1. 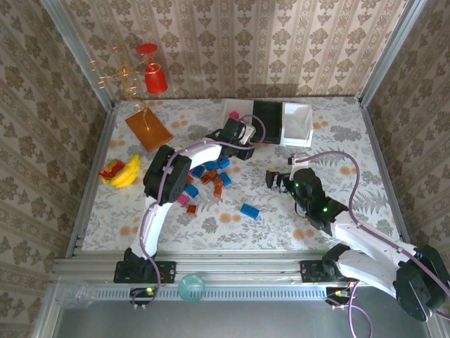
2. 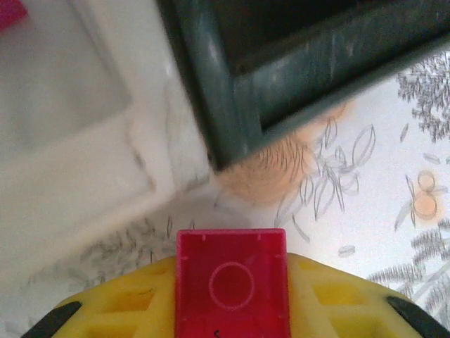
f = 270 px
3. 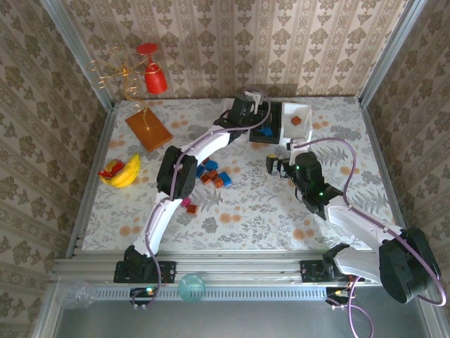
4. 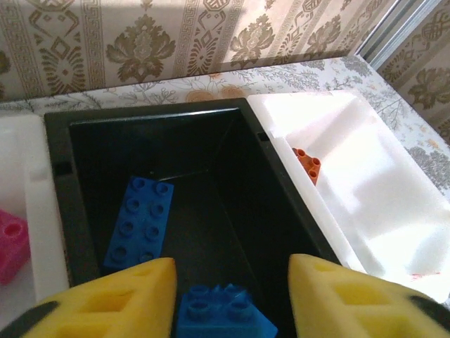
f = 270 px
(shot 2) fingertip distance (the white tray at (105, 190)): 5.4 cm
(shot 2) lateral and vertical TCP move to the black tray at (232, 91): left: 0.1 cm; up: 6.0 cm
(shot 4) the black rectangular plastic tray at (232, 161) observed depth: 19.8 cm
